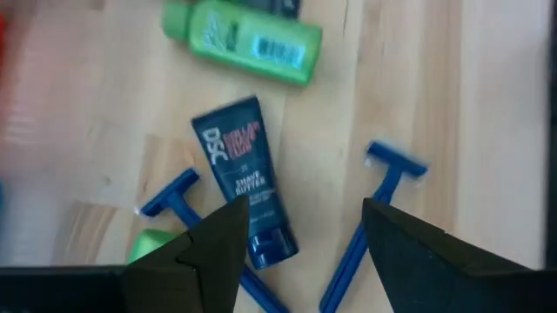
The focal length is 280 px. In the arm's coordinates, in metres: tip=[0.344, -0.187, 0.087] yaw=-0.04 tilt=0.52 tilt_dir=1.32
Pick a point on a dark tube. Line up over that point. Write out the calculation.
Dark tube: pixel (245, 187)
Going straight down, the gripper lands at: (284, 206)
Gap right in the image: about -0.024 m
Gap up in the image: about 0.011 m
Image right, in the arm's axes = (cos(yaw), sin(yaw)) = (cos(-0.04), sin(-0.04)) = (0.999, -0.040)
Image up, in the arm's axes = (-sin(yaw), cos(yaw)) = (0.040, 0.999)
Move = gap right * image right + gap up * image up = -0.024 * (0.999, -0.040) + 0.011 * (0.040, 0.999) = (-0.024, 0.012) m
Target = tip + move = (0.344, -0.187) + (-0.024, 0.012) = (0.320, -0.175) m
Length of the move = sqrt((-0.024)^2 + 0.012^2) = 0.027 m
Lined up before the move (within 0.02 m)? 0.027 >= 0.02, so no
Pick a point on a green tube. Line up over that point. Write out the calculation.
Green tube: pixel (244, 42)
Going straight down, the gripper lands at: (284, 206)
Gap right in the image: about -0.027 m
Gap up in the image: about 0.097 m
Image right, in the arm's axes = (cos(yaw), sin(yaw)) = (cos(-0.04), sin(-0.04)) = (0.999, -0.040)
Image up, in the arm's axes = (-sin(yaw), cos(yaw)) = (0.040, 0.999)
Move = gap right * image right + gap up * image up = -0.027 * (0.999, -0.040) + 0.097 * (0.040, 0.999) = (-0.023, 0.098) m
Target = tip + move = (0.344, -0.187) + (-0.023, 0.098) = (0.321, -0.089) m
Length of the move = sqrt((-0.023)^2 + 0.098^2) = 0.101 m
Lined up before the move (within 0.02 m)? 0.101 >= 0.02, so no
